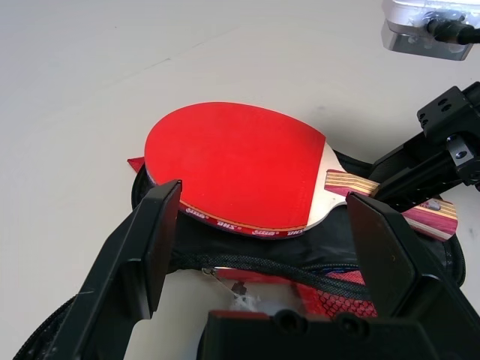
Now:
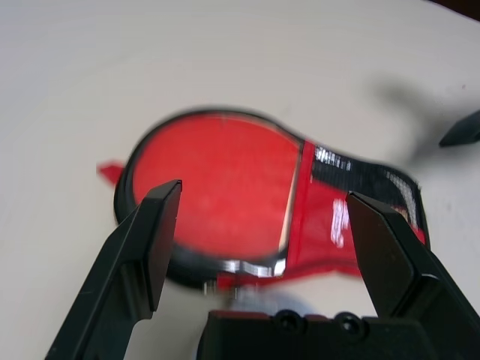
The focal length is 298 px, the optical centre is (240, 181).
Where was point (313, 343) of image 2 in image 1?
on the gripper
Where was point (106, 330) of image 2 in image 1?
on the gripper
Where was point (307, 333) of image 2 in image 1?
on the gripper
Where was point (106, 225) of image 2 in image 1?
hidden
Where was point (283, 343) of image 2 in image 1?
on the gripper
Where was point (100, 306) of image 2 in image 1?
on the gripper
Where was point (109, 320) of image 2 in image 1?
on the gripper
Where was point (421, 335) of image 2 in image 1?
on the gripper
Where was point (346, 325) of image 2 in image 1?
on the gripper
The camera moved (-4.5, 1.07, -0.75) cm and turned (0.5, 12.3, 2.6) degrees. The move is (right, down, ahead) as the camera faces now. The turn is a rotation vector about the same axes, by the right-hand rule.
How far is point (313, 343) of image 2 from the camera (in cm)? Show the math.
Match in image 1: it moves with the camera, so can't triangulate
Depth by eye: about 5.6 cm
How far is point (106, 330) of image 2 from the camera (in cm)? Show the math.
Match in image 1: it moves with the camera, so can't triangulate
Depth by eye: about 6.7 cm
